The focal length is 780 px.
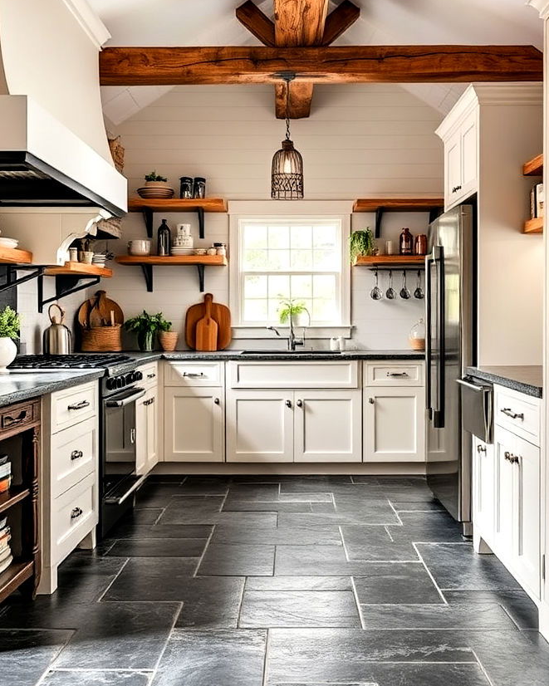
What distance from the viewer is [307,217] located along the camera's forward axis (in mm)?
6329

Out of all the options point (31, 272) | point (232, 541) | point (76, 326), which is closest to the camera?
point (232, 541)

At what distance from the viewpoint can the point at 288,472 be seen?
574 centimetres

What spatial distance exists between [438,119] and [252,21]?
1.88 meters

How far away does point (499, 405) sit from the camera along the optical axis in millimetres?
3439

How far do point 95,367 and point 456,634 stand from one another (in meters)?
2.14

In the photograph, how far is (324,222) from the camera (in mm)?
6355

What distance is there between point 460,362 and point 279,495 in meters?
1.59

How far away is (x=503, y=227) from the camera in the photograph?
4.06m

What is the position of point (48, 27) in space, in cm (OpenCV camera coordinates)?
(-99, -138, 343)

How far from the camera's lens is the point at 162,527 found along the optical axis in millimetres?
4264

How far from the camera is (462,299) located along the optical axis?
412cm

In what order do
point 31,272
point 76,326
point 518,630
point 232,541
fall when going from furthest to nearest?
point 76,326 > point 31,272 > point 232,541 > point 518,630

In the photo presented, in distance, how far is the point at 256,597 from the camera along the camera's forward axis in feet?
10.3

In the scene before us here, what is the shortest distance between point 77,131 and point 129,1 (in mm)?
1210

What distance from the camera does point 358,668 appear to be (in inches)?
96.5

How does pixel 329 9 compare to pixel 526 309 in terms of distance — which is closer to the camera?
pixel 526 309

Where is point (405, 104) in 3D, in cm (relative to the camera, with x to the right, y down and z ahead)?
(105, -191, 624)

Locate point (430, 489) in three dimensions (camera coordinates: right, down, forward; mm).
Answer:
(1005, 944, 4983)

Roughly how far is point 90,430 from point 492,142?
2517 millimetres

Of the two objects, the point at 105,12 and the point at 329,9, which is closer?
the point at 105,12

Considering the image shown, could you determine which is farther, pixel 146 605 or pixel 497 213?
pixel 497 213

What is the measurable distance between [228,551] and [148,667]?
1349 millimetres
